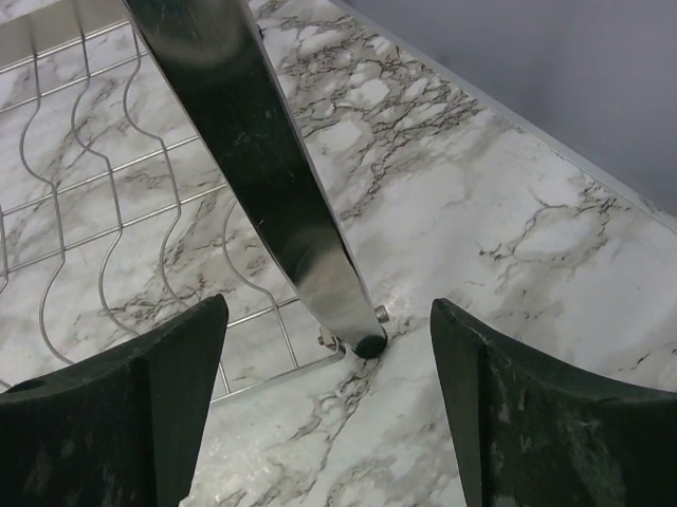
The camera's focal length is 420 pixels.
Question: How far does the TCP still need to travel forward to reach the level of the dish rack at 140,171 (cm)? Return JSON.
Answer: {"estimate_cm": 17.4}

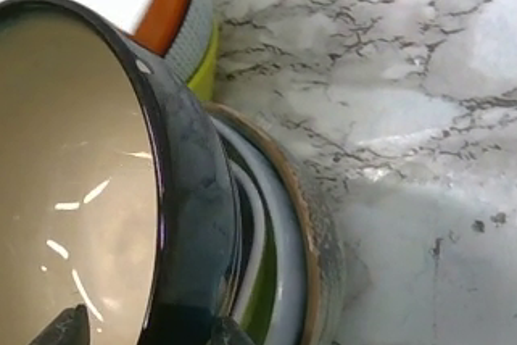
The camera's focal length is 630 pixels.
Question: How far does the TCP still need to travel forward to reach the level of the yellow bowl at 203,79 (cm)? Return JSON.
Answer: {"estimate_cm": 14.4}

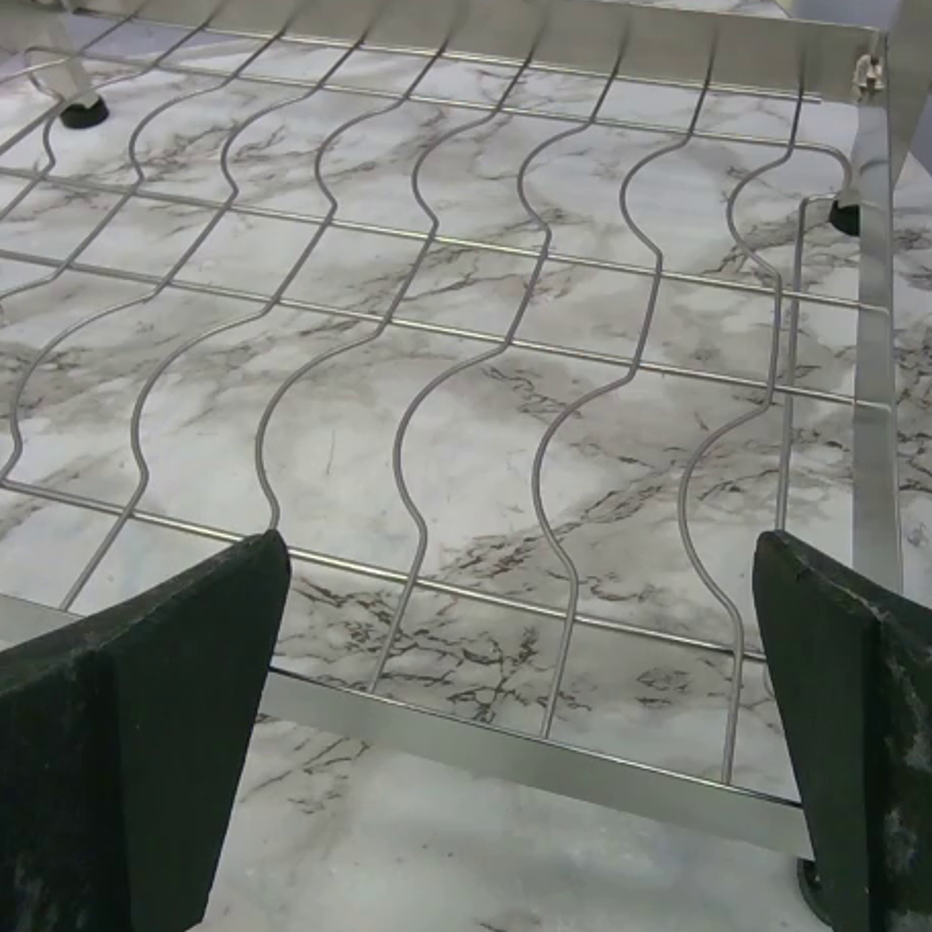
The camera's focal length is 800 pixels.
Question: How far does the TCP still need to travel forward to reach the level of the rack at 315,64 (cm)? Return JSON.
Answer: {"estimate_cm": 36.3}

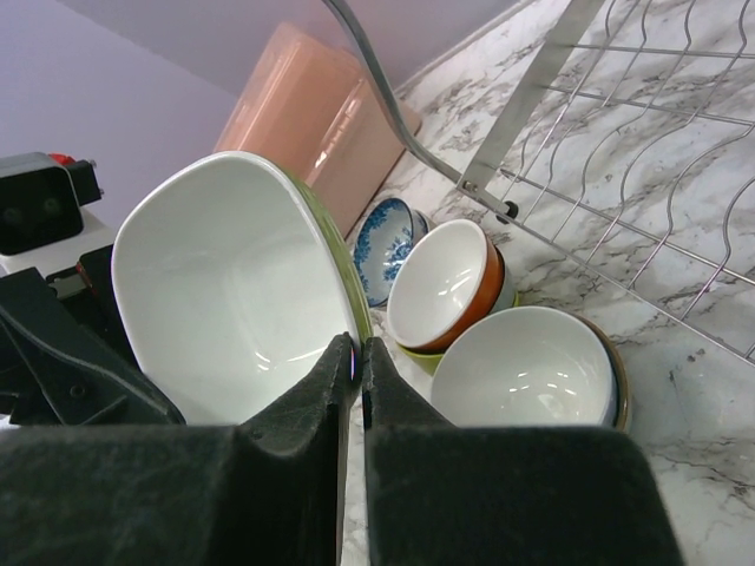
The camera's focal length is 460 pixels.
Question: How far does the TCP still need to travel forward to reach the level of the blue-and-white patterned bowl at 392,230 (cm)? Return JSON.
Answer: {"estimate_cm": 31.2}

